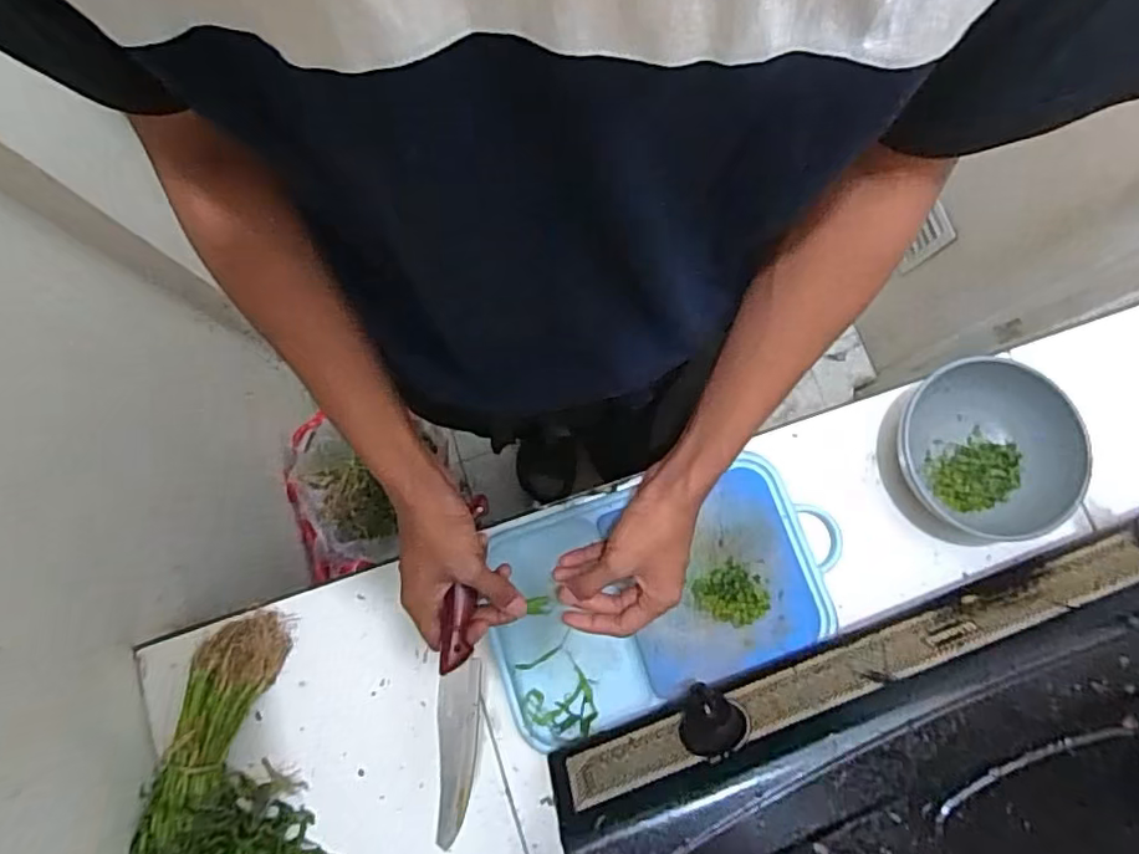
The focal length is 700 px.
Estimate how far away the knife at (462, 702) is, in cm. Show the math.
Edge pixels: (457, 584), (453, 845)
Physical size across the view ~ 19.8 cm
Size in pixels = sqrt((457 - 453)**2 + (845 - 584)**2) = 261 px
Distance from the camera = focal length * physical size / size in pixels = 700 * 19.8 / 261 = 53.1 cm
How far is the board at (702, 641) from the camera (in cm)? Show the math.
Edge pixels: (492, 650), (841, 534)
Physical size across the view ~ 33.9 cm
Size in pixels = sqrt((841 - 492)**2 + (650 - 534)**2) = 368 px
Distance from the camera = focal length * physical size / size in pixels = 700 * 33.9 / 368 = 64.5 cm
